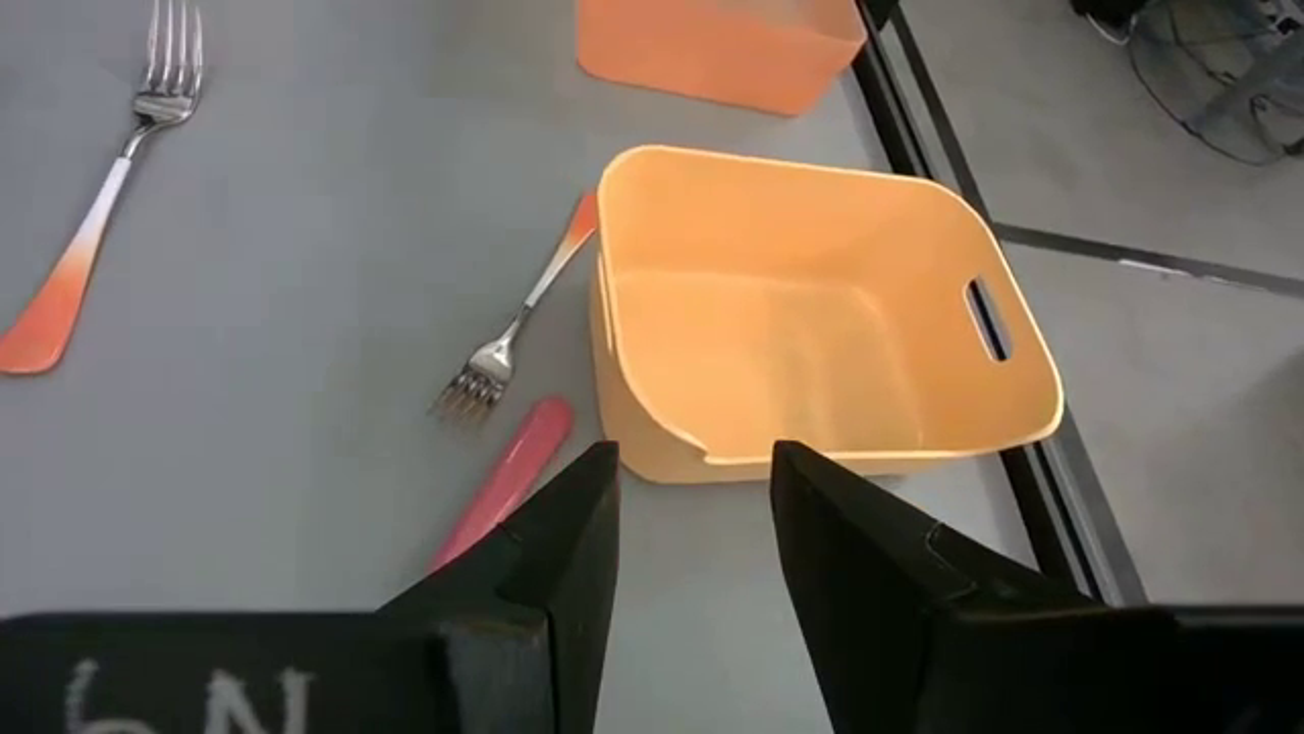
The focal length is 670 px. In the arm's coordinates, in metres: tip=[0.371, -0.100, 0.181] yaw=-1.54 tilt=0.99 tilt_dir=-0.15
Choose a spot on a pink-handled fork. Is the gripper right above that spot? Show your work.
Pink-handled fork: at (492, 500)
Where the gripper would land: (556, 675)
Gap right in the image: about -0.033 m
Gap up in the image: about 0.062 m
Image right, in the arm's axes = (cos(yaw), sin(yaw)) = (cos(-1.54), sin(-1.54)) = (0.031, -1.000)
Image up, in the arm's axes = (-sin(yaw), cos(yaw)) = (1.000, 0.031)
Move = gap right * image right + gap up * image up = -0.033 * (0.031, -1.000) + 0.062 * (1.000, 0.031) = (0.061, 0.035) m
Target = tip + move = (0.371, -0.100) + (0.061, 0.035) = (0.432, -0.065) m
Distance to move = sqrt(0.061^2 + 0.035^2) = 0.070 m
Lined up (within 0.02 m)? 0.070 >= 0.02, so no
